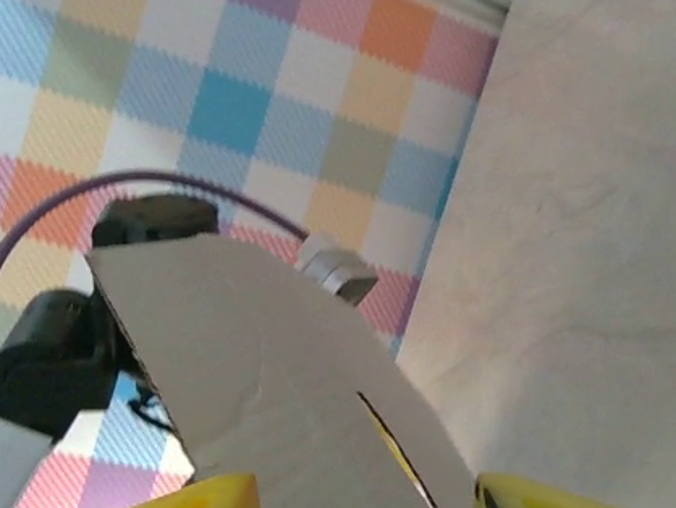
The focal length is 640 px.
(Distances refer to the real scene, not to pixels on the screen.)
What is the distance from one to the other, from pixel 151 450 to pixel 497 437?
0.479 m

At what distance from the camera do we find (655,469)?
39.3 centimetres

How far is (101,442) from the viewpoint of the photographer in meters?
0.815

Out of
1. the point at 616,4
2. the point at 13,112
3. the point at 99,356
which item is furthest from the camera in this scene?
the point at 13,112

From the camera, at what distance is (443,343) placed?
28.26 inches

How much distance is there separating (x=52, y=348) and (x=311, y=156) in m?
0.523

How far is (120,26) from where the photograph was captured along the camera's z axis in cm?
76.4

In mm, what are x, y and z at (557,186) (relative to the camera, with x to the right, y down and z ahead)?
(205, -63, 590)

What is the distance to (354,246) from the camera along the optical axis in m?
0.868

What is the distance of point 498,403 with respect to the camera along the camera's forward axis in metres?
0.581

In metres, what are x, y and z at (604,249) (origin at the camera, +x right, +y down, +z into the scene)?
(0.213, -0.003, 0.501)

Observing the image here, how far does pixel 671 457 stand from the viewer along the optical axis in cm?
38.5

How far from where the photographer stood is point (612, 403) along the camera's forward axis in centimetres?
44.6

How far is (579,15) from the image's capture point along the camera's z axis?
641 millimetres

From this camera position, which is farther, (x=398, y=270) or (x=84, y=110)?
(x=398, y=270)

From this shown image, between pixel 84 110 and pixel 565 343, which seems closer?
pixel 565 343

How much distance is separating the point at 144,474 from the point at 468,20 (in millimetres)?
741

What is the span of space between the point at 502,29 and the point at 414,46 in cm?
11.4

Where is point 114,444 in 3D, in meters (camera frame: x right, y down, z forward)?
(-0.288, 0.245, 0.819)

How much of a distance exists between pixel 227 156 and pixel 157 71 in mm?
129

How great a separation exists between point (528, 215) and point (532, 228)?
0.070ft

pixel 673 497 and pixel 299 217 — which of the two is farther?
pixel 299 217

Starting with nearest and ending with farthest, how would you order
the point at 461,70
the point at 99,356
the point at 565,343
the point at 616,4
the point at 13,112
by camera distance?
the point at 99,356, the point at 565,343, the point at 616,4, the point at 13,112, the point at 461,70
